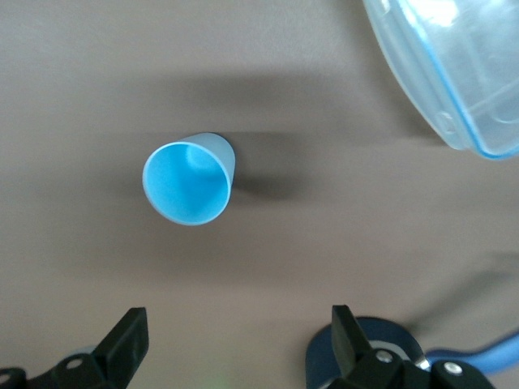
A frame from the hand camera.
1. is the blue cup more right than the gripper fingers
(Y/N)
N
2. Homework: given the wrist camera view, must the robot's hand move up or down to point directly at the blue cup?
Up in the wrist-cam view.
